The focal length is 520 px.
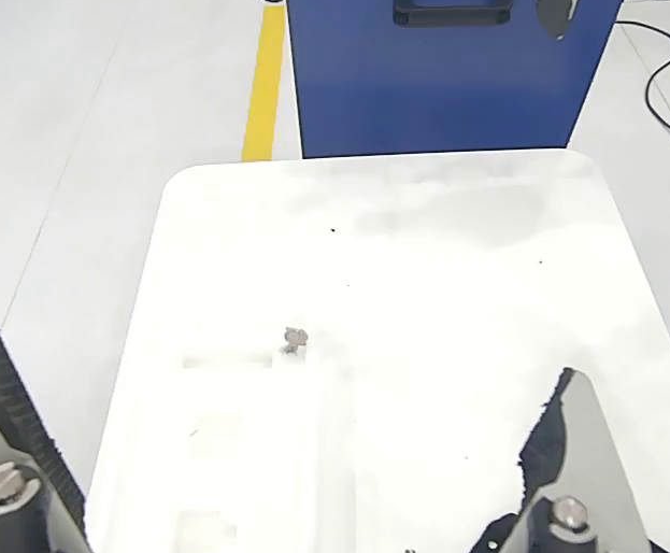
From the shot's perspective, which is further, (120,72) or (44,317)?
(120,72)

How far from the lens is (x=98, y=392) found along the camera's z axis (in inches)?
47.14

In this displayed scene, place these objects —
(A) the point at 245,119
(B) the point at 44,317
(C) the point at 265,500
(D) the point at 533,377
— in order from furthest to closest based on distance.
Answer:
1. (A) the point at 245,119
2. (B) the point at 44,317
3. (D) the point at 533,377
4. (C) the point at 265,500

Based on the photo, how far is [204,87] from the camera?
1.962m

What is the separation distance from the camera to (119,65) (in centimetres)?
209.2

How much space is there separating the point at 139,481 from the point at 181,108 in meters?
1.692

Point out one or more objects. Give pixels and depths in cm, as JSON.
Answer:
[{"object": "key", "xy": [291, 336], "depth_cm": 52.3}, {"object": "blue cabinet", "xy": [440, 52], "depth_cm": 71.8}]

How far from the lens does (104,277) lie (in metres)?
1.420

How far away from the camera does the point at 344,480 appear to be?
1.540 ft

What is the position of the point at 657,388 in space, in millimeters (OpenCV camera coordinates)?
(324, 112, 521)

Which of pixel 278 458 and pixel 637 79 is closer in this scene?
pixel 278 458

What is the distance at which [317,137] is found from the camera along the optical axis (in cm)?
83.2

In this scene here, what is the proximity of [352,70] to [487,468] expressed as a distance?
0.547 m

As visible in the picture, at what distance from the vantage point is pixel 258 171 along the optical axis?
2.456 ft

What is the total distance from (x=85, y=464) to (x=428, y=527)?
0.944 metres

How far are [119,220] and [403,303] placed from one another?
1.225 meters

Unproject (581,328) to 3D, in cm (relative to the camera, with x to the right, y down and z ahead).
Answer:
(26.6, 5.7, 56.9)

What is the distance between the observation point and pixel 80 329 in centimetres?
131.4
